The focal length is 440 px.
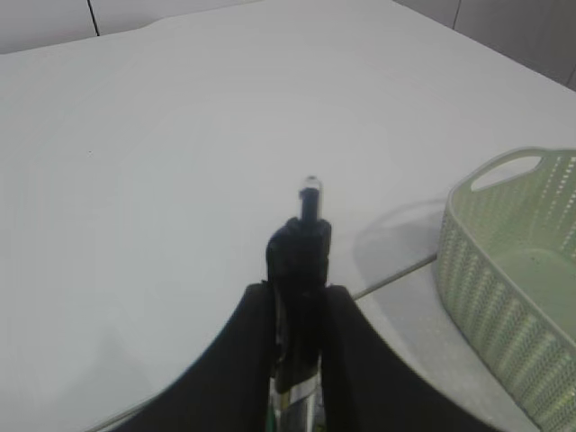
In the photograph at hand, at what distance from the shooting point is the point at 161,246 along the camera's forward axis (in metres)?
0.38

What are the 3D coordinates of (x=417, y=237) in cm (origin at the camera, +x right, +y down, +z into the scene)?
(11.4, 3.2, 39.2)

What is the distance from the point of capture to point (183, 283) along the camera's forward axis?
0.35 metres

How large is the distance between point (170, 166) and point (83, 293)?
0.528 feet

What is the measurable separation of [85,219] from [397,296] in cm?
28.0

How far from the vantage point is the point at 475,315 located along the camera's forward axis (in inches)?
11.19

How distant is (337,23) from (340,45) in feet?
0.27

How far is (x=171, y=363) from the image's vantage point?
0.998ft

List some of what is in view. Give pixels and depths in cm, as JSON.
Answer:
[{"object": "black pen", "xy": [301, 247], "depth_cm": 10.5}, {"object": "basket", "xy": [517, 270], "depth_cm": 36.1}]

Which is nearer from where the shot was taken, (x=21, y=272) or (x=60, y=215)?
(x=21, y=272)

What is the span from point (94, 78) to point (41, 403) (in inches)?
17.05

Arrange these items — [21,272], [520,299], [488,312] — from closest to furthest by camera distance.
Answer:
[520,299] → [488,312] → [21,272]

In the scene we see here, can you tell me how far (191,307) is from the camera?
33.6 centimetres

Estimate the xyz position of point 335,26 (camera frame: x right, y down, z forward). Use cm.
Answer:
(7.6, -28.4, 72.6)

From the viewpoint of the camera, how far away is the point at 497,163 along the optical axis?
310 mm

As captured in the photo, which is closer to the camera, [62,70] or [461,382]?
[461,382]

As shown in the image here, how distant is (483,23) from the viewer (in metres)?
1.14

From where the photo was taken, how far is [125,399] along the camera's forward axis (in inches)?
11.27
